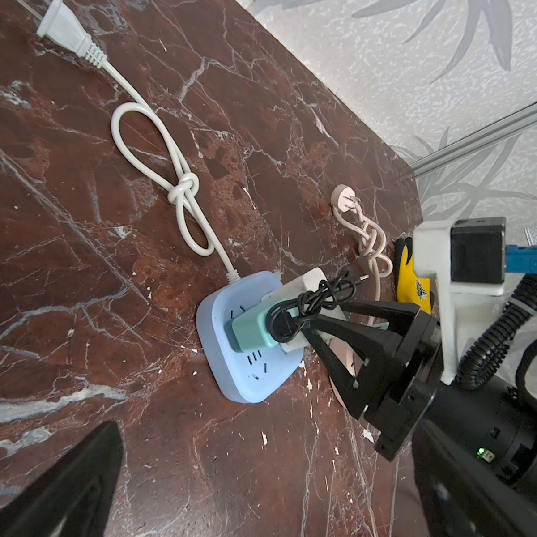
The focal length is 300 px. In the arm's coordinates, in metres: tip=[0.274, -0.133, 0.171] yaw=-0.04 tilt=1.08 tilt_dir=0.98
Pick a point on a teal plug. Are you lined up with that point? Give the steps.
Teal plug: at (250, 332)
Spot straight below the gripper: (100, 416)
Gap right in the image ≈ 0.083 m
Gap up in the image ≈ 0.055 m
Image right, in the arm's axes = (cos(yaw), sin(yaw)) = (cos(-0.04), sin(-0.04)) = (0.999, -0.040)
Image up, in the arm's axes = (-sin(yaw), cos(yaw)) = (0.040, 0.999)
Move = gap right × image right + gap up × image up = 0.083 × (0.999, -0.040) + 0.055 × (0.040, 0.999) = (0.085, 0.052) m
New position = tip + move = (0.274, -0.133) + (0.085, 0.052) = (0.359, -0.081) m
Distance to move = √(0.085² + 0.052²) = 0.100 m
Lined up (within 0.02 m)? 0.100 ≥ 0.02, so no
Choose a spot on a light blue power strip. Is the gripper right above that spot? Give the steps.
Light blue power strip: at (243, 372)
Spot straight below the gripper: (100, 416)
Gap right in the image ≈ 0.097 m
Gap up in the image ≈ 0.029 m
Image right, in the arm's axes = (cos(yaw), sin(yaw)) = (cos(-0.04), sin(-0.04)) = (0.999, -0.040)
Image up, in the arm's axes = (-sin(yaw), cos(yaw)) = (0.040, 0.999)
Move = gap right × image right + gap up × image up = 0.097 × (0.999, -0.040) + 0.029 × (0.040, 0.999) = (0.098, 0.025) m
New position = tip + move = (0.274, -0.133) + (0.098, 0.025) = (0.372, -0.108) m
Distance to move = √(0.098² + 0.025²) = 0.101 m
Lined up (within 0.02 m)? 0.101 ≥ 0.02, so no
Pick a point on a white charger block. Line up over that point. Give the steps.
White charger block: at (305, 283)
Spot straight below the gripper: (100, 416)
Gap right in the image ≈ 0.110 m
Gap up in the image ≈ 0.091 m
Image right, in the arm's axes = (cos(yaw), sin(yaw)) = (cos(-0.04), sin(-0.04)) = (0.999, -0.040)
Image up, in the arm's axes = (-sin(yaw), cos(yaw)) = (0.040, 0.999)
Move = gap right × image right + gap up × image up = 0.110 × (0.999, -0.040) + 0.091 × (0.040, 0.999) = (0.114, 0.087) m
New position = tip + move = (0.274, -0.133) + (0.114, 0.087) = (0.388, -0.046) m
Distance to move = √(0.114² + 0.087²) = 0.143 m
Lined up already (within 0.02 m)? 0.143 ≥ 0.02, so no
